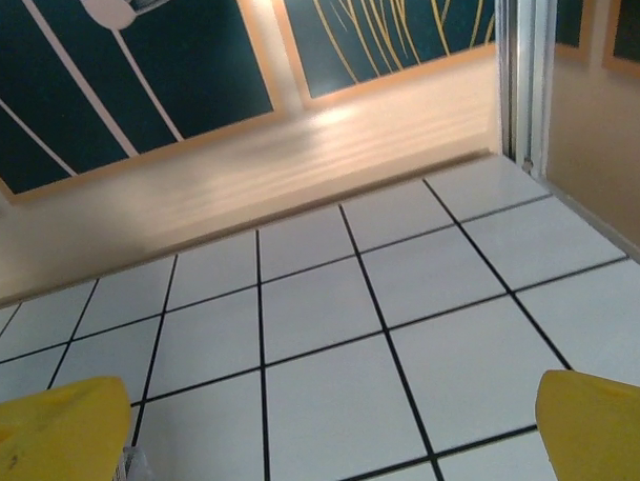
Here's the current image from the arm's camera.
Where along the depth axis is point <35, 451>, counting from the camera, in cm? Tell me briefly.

The camera sees point <35, 451> at a depth of 6.5 cm.

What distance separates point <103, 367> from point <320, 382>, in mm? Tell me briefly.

distance from point <103, 367> to point <320, 382> is roughly 207 mm

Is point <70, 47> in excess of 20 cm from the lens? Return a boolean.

True

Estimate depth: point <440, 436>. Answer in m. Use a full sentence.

From where the picture was taken, point <440, 436> is about 0.246 m away.

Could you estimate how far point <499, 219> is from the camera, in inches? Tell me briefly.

Measured from the camera, point <499, 219> is 15.2 in away.

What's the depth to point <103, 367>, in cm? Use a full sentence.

In this image, the depth of point <103, 367> is roughly 36.9 cm.

